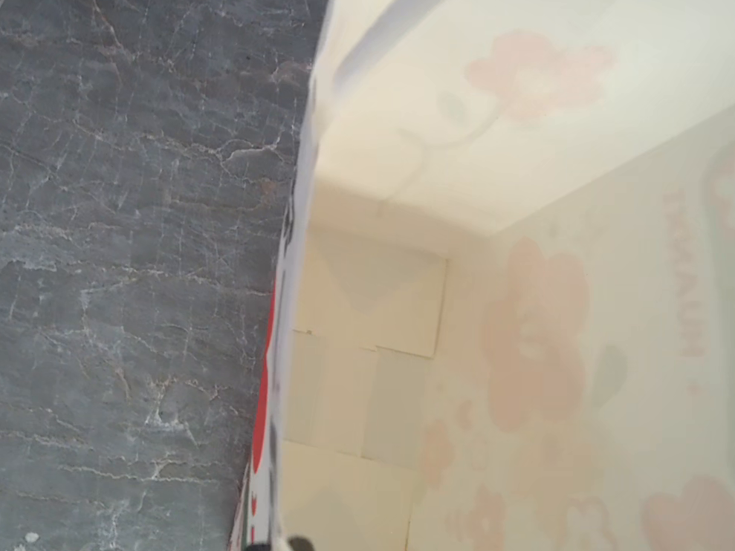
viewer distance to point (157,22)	34.4 centimetres.
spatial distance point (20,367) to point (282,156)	21.8 centimetres.
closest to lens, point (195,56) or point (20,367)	Point (20,367).
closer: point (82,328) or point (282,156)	Point (82,328).
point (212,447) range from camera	30.5 centimetres.
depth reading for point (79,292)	29.6 centimetres.
